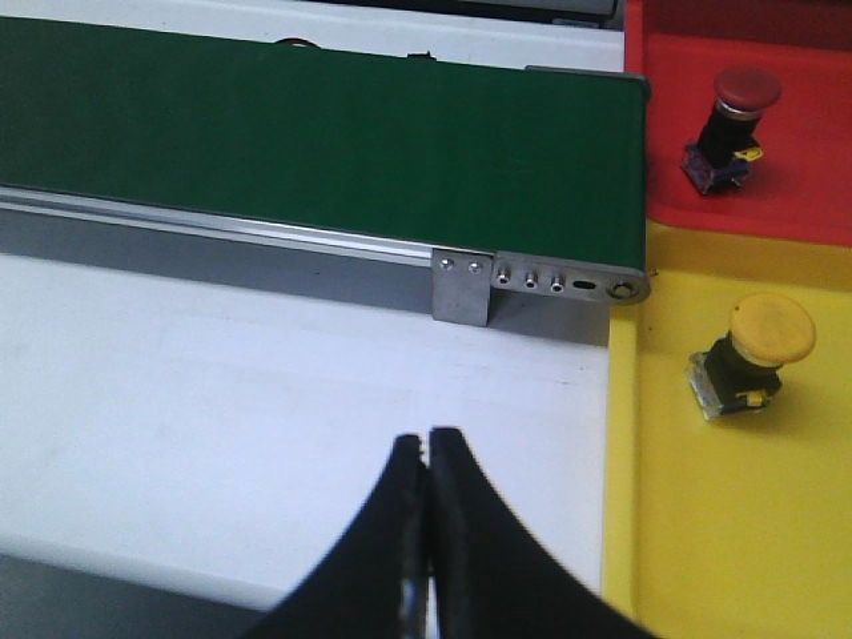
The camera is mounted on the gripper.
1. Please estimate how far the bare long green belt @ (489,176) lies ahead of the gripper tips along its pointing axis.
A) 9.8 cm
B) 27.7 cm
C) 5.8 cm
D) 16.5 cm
B
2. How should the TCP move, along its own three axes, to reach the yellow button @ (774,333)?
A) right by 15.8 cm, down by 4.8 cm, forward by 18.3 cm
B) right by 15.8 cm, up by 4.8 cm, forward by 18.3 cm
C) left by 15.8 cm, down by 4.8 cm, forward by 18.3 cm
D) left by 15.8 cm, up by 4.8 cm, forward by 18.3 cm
A
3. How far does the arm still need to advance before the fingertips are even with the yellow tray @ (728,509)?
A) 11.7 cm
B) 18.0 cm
B
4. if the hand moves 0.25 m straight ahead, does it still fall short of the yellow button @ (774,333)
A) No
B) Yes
A
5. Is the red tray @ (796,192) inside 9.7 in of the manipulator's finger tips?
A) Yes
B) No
B
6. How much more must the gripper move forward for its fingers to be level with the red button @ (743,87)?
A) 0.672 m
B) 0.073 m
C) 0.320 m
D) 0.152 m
C
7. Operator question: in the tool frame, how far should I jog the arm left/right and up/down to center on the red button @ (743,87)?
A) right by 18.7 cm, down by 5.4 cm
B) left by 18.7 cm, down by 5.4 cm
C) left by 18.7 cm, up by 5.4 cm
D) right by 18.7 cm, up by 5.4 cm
D
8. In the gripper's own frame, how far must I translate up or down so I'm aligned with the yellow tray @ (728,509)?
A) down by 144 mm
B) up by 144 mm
A
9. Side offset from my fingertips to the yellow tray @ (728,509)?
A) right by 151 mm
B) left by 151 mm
A
